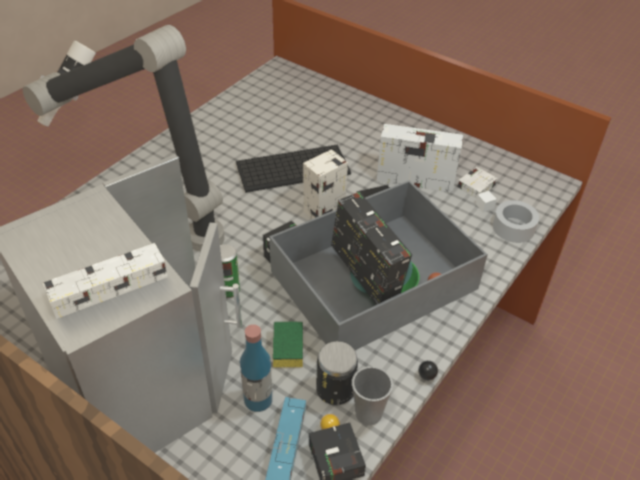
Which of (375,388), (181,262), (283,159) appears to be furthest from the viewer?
(283,159)

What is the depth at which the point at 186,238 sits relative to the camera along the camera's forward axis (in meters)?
1.566

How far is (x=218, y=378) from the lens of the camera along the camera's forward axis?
1.428 metres

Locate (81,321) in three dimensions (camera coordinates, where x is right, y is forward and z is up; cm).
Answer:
(-37.4, 112.1, -12.8)

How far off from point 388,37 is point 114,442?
1500 millimetres

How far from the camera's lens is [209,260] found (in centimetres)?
124.7

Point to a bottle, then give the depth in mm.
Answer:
[256, 372], 1360 mm

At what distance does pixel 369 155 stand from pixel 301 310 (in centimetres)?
61.1

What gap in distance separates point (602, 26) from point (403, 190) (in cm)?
270.7

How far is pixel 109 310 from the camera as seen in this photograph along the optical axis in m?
1.138

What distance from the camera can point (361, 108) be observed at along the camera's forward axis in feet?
7.293

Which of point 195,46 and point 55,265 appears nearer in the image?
point 55,265

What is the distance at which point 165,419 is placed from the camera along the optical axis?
1345 millimetres

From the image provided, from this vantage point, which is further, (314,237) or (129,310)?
(314,237)

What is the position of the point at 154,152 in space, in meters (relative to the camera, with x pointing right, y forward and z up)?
(-0.475, 2.050, 0.251)

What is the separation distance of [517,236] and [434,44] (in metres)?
2.196

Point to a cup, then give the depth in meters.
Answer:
(371, 388), 1.447 meters

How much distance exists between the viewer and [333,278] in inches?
67.57

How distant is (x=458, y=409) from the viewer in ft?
7.217
